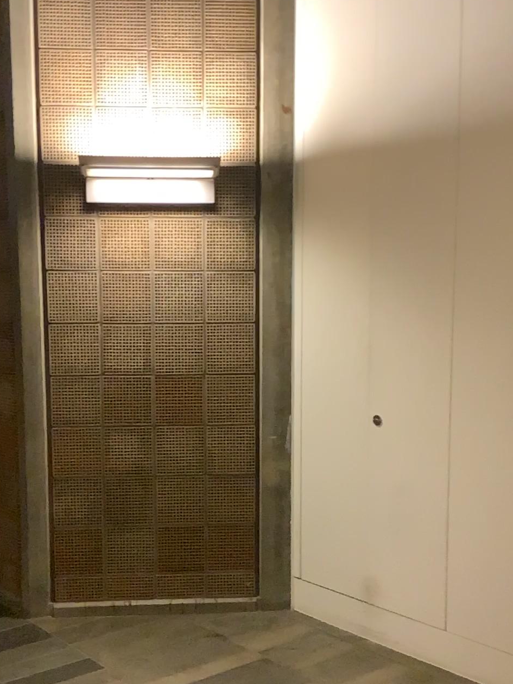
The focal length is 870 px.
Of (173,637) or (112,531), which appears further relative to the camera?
(112,531)

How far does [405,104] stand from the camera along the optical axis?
371 cm

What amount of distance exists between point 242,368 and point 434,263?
1112 millimetres

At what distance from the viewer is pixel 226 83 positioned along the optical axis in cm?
418

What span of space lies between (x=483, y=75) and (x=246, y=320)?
1.53 m

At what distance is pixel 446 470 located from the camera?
11.8ft

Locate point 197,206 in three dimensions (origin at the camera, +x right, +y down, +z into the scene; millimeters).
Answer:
(-279, -646, 4167)

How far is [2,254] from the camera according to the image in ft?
14.2

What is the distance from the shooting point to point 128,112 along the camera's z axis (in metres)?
4.12

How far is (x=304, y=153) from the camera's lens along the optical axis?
164 inches

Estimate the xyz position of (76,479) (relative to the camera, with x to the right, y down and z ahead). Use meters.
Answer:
(-0.88, 0.67, 4.18)

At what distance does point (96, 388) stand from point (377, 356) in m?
1.36

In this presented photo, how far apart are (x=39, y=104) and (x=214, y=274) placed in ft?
3.72

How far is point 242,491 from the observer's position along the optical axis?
4.28 metres

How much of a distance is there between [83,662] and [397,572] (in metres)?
1.42

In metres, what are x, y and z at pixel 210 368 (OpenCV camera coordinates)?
(-0.23, 0.13, 4.23)

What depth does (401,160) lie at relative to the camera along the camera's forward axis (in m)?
3.73

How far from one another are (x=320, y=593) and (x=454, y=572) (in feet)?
2.66

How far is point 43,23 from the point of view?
159 inches
